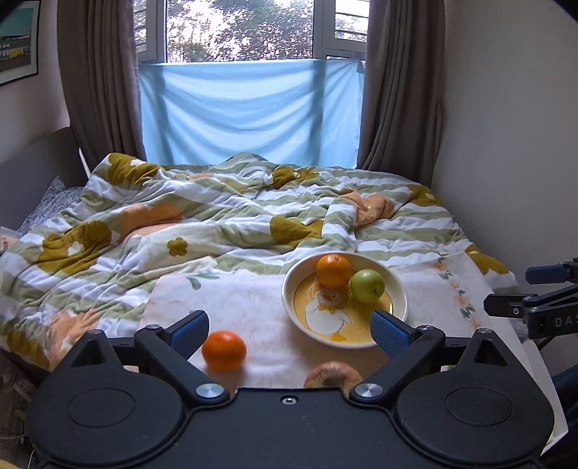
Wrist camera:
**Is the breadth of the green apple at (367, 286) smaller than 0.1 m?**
Yep

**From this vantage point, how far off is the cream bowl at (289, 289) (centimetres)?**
The depth is 41.5 cm.

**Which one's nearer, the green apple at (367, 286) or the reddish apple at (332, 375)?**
The reddish apple is the nearer one.

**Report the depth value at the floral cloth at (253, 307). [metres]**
Its depth is about 0.415 m.

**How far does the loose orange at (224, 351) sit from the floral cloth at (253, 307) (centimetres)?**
Approximately 11.4 cm.

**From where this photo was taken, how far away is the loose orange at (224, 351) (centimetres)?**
About 30.8 cm from the camera.

